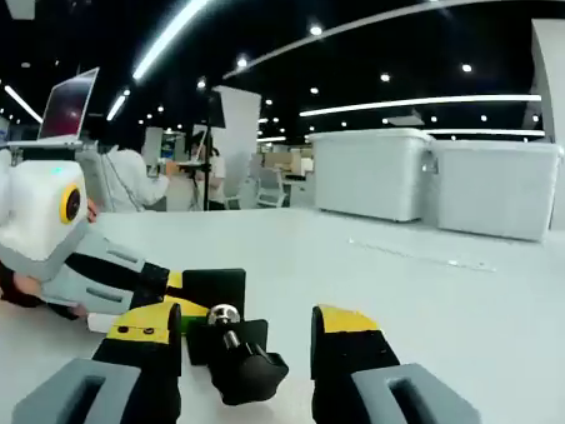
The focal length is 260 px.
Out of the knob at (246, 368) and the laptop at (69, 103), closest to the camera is the knob.
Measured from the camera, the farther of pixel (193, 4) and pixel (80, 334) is pixel (193, 4).
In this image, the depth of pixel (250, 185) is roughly 3525 millimetres.
